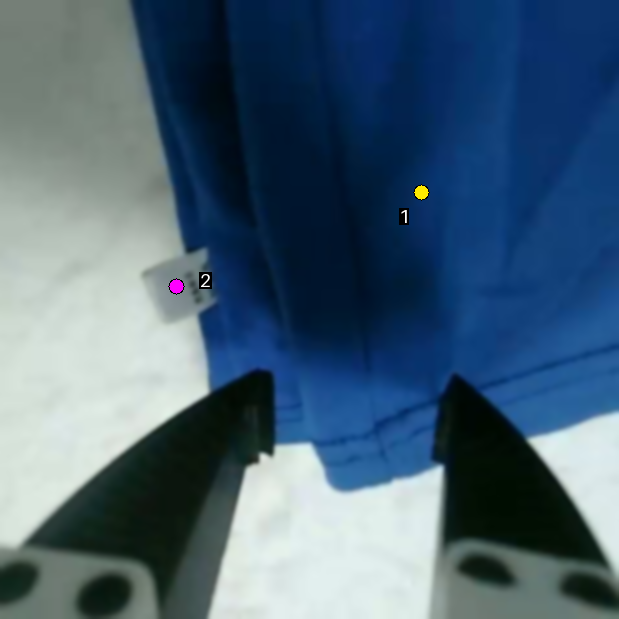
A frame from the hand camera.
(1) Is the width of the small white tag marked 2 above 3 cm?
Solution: No.
